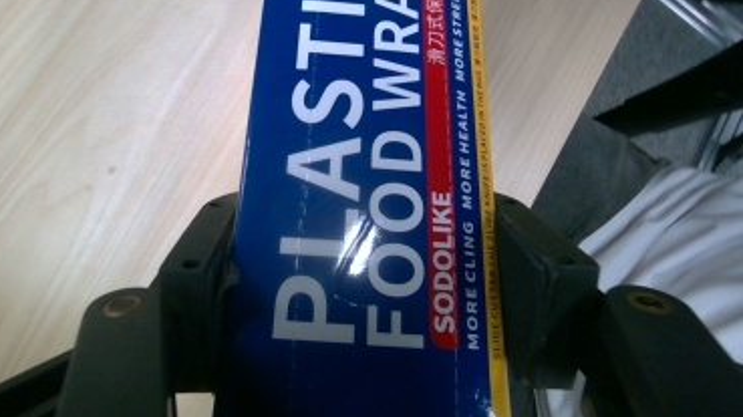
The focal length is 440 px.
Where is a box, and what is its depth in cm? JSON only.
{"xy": [365, 355], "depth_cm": 8.0}
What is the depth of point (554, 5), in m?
0.293
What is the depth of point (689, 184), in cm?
39.6
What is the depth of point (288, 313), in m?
0.082
